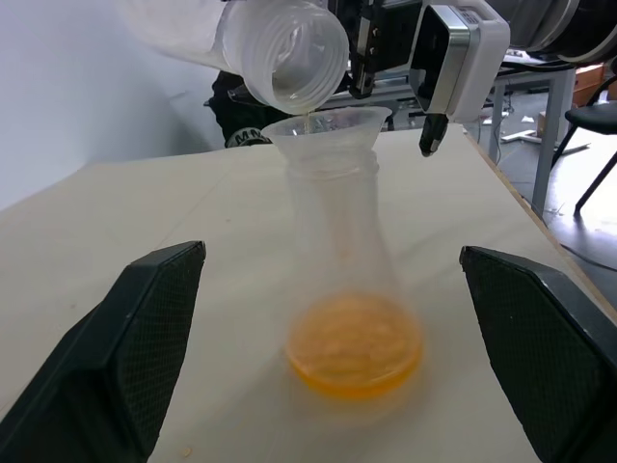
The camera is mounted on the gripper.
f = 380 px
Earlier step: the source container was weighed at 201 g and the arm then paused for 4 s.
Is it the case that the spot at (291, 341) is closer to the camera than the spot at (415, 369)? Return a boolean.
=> false
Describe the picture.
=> A robot arm tilts a clear container over a translucent bottle holding orange liquid on a pale tabletop, with dark gripper fingers at the sides.
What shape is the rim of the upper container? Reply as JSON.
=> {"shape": "round"}
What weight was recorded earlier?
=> The recorded weight was 201 g.
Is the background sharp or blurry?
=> Slightly blurry
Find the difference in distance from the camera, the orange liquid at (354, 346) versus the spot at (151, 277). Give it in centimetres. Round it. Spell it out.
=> sixteen centimetres
